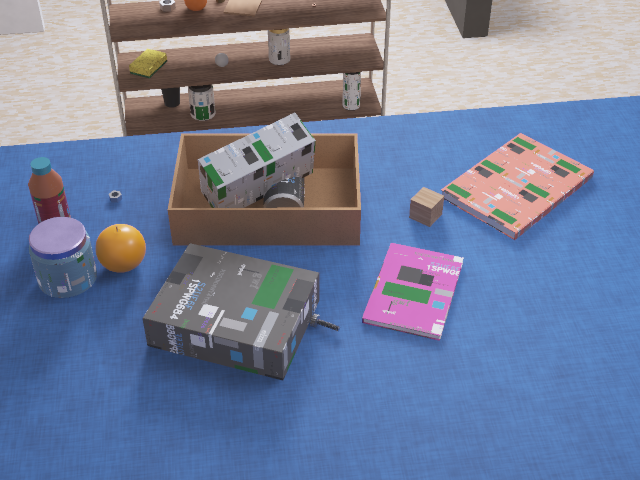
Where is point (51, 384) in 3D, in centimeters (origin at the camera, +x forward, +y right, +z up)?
(132.8, -37.2, -20.0)

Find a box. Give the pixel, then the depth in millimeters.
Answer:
(256, 163), 1479 millimeters

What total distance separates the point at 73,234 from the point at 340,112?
5.163ft

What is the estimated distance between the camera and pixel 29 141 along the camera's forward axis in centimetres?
332.5

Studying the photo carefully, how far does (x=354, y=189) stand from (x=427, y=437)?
0.51 metres

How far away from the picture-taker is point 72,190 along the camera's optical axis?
1.64 m

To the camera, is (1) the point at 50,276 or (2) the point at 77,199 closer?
(1) the point at 50,276

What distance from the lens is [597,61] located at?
12.145 ft

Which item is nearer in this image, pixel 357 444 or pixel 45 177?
pixel 357 444

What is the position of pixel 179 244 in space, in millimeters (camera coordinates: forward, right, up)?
(1535, -225, -7)

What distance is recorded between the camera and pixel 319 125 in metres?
1.78

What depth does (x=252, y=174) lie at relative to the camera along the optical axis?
1478 millimetres

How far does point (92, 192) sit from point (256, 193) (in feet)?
1.00

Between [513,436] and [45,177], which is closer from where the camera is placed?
[513,436]

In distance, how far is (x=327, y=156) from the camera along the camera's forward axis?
166.0cm

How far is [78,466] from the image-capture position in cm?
122.9

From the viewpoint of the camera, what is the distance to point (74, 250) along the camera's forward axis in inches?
55.10

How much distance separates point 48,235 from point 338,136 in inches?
20.18

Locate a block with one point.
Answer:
(426,206)
